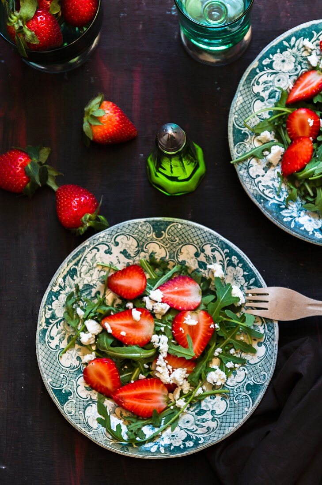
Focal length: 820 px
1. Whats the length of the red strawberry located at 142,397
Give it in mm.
It measures roughly 44 millimeters.
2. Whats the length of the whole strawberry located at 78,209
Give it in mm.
It measures roughly 52 millimeters.
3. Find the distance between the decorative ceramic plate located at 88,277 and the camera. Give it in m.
It's roughly 0.696 meters from the lens.
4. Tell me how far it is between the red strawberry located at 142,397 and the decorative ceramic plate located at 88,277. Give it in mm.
109 millimeters or so.
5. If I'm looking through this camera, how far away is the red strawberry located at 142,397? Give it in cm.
It's 67.5 centimeters away.
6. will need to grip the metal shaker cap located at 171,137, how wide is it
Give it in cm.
Probably around 2.4 centimeters.
